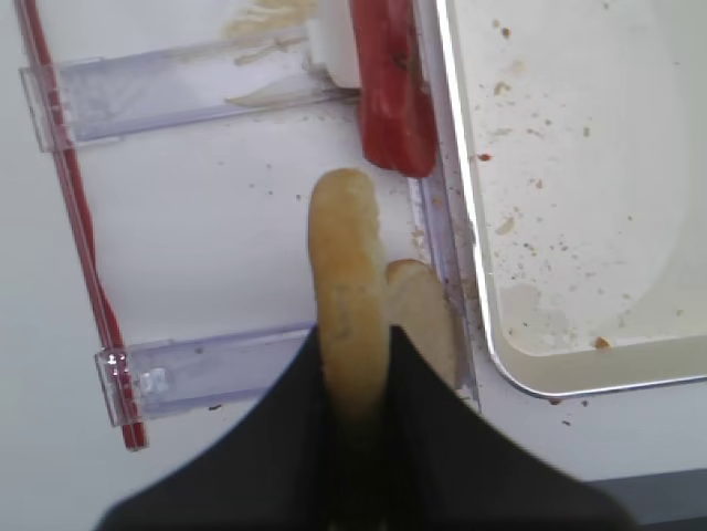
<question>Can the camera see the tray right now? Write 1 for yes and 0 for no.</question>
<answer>1</answer>
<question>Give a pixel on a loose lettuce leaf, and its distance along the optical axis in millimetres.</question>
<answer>Can't see any loose lettuce leaf.</answer>
